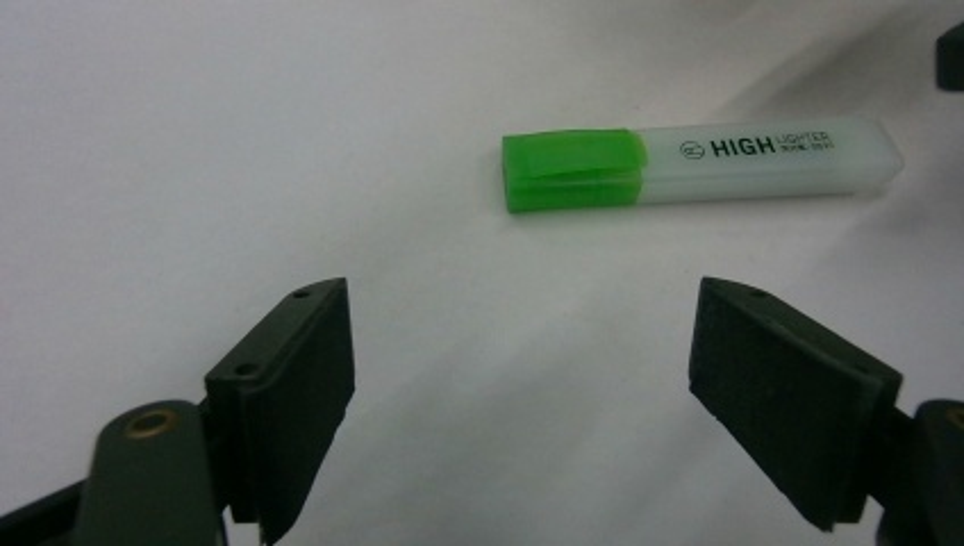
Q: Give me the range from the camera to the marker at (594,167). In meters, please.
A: About 0.151 meters.
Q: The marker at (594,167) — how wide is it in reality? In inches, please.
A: About 0.9 inches.
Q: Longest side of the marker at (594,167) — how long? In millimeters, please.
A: About 126 millimeters.
